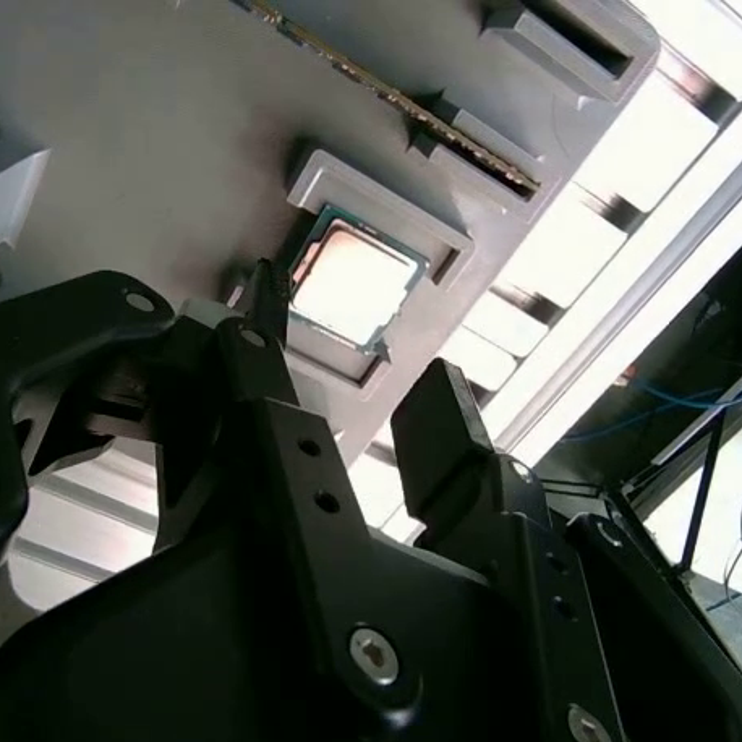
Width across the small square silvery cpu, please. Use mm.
Something like 37 mm.
